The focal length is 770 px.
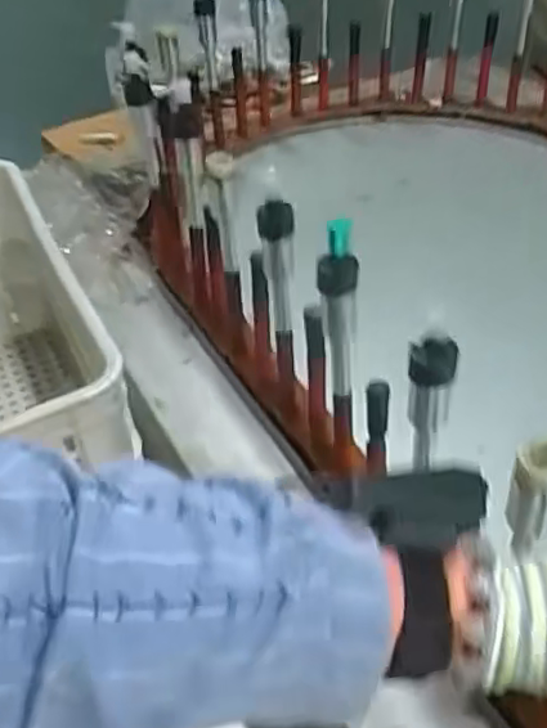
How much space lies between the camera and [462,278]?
1.137 meters

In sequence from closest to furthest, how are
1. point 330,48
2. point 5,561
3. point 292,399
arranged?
point 5,561 < point 292,399 < point 330,48

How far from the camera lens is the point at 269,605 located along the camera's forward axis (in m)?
0.327

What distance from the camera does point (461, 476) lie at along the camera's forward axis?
0.373 metres

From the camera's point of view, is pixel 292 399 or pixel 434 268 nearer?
pixel 292 399

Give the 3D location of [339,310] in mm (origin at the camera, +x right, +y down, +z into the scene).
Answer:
(48, -39, 570)

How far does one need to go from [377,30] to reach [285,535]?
110.4 cm

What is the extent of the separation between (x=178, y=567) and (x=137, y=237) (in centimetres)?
78.0

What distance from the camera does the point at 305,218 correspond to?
1.179 m

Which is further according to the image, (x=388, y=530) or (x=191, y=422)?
(x=191, y=422)

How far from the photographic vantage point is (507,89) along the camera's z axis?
3.994 feet

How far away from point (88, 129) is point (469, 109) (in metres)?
0.716

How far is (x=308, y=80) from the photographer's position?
142.3 centimetres

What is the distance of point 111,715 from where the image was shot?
316mm

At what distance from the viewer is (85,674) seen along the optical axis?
30.5 cm

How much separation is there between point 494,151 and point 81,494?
0.985 m

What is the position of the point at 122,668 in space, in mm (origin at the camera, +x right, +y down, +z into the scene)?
(-61, 123, 310)

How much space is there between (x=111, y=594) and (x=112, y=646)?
0.020m

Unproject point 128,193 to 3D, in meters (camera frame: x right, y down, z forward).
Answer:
(-0.226, -0.264, 1.192)

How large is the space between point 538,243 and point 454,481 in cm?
80.8

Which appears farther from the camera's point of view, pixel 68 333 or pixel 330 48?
pixel 330 48

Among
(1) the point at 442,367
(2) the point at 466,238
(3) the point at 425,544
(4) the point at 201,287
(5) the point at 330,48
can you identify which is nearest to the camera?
(3) the point at 425,544

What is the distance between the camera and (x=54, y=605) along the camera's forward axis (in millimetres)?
305
